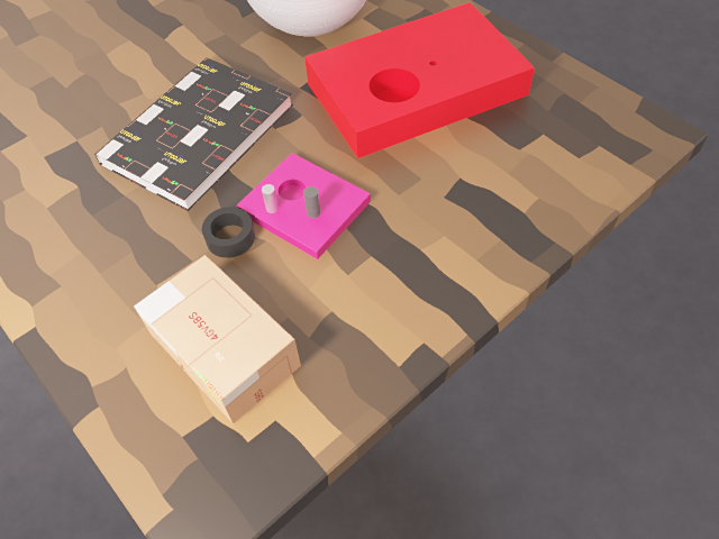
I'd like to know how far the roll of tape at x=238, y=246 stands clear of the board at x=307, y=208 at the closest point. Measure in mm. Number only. 4
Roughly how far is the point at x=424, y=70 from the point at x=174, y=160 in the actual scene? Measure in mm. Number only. 285
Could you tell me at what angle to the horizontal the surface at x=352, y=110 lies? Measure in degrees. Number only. 0
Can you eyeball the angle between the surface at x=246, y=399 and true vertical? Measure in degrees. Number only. 0
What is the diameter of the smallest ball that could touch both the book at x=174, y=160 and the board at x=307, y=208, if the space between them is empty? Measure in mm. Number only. 46
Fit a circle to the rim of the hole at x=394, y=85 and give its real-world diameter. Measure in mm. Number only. 55
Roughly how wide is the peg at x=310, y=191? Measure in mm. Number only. 14
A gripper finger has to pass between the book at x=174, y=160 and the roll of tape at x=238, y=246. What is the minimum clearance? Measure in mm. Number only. 35
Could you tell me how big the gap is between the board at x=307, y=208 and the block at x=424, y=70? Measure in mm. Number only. 41
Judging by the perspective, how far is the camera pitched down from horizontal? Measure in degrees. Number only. 55
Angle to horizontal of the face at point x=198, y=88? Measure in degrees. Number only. 0
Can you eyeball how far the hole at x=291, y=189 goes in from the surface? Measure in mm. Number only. 9
